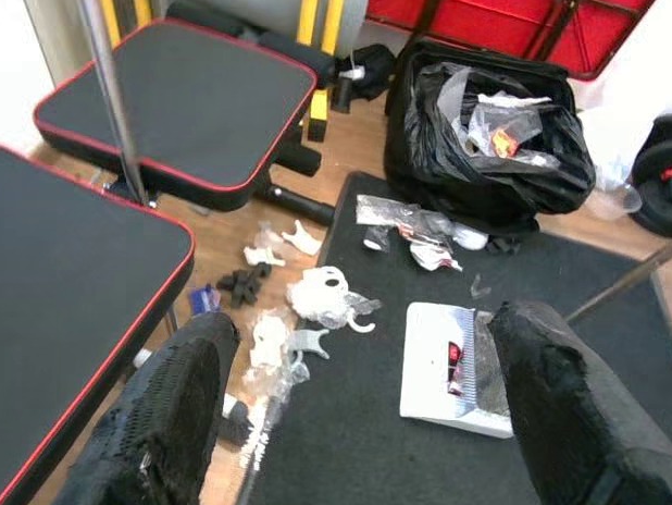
Q1. Depth of the surface at (384,276) minus depth of the surface at (543,382) in millimetres? Number only.
A1. 950

Q2. Depth of the surface at (54,12) minus depth of the thin metal pole at pixel (107,91) in millimetres? Number only.
A2. 660

Q3. Depth of the surface at (20,66) minus depth of the surface at (133,433) in millimetres? Number only.
A3. 860

